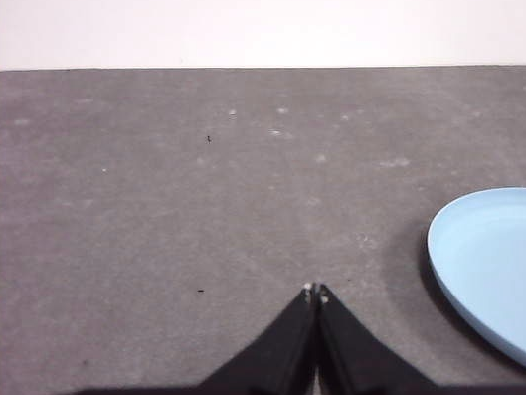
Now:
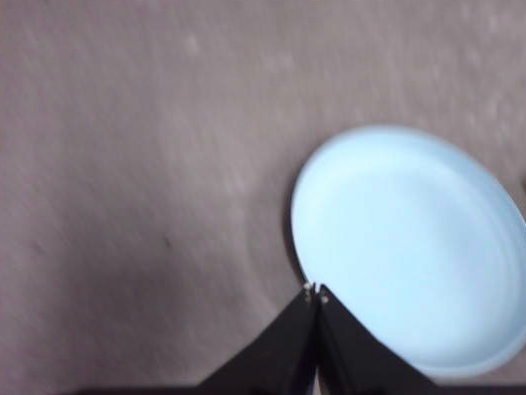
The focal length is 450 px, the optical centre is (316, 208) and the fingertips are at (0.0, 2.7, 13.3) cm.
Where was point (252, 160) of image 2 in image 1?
[382, 228]
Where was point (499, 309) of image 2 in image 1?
out of view
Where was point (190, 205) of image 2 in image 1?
[329, 260]
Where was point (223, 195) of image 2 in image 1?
[358, 253]
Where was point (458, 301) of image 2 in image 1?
out of view
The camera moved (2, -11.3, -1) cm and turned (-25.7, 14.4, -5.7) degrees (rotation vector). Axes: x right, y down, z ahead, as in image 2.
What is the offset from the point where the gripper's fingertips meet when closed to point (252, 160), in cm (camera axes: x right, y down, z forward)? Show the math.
Same point in image 1: (382, 228)
Lens distortion: small
With the camera's turn undone = (382, 228) rotated by (25.7, -14.4, 5.7) degrees = (276, 16)
Disparity in y = 16 - 160 = -144 px
Pixels from centre = 16 - 208 = -192 px
Depth = (focal length · move down - pixels from centre · move ahead) / disparity = (450 · (-11.3) - (-192) · (-1)) / (-144) = (-5085 - 192) / (-144) = -5277 / (-144) = 36.6 cm
Right of the camera = (x - centre x) · depth / focal length = (252 - 316) · 36.6 / 450 = -5.2 cm
Down from the camera = (y - centre y) · depth / focal length = (160 - 208) · 36.6 / 450 = -3.9 cm
Offset = (right, down, depth) - fingertips = (-5.2, -3.9, 36.6) - (0.0, 2.7, 13.3) = (-5.2, -6.6, 23.3) cm
Between the fingers? no
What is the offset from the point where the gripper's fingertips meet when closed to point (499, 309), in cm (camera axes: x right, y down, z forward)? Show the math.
Same point in image 1: out of view, so can't triangulate
Depth ≈ 33.9 cm
Right of the camera = (x - centre x) · depth / focal length = (499 - 316) · 33.9 / 450 = 13.8 cm
Down from the camera = (y - centre y) · depth / focal length = (309 - 208) · 33.9 / 450 = 7.6 cm
Offset = (right, down, depth) - fingertips = (13.8, 7.6, 33.9) - (0.0, 2.7, 13.3) = (13.8, 4.9, 20.6) cm
Between the fingers? no
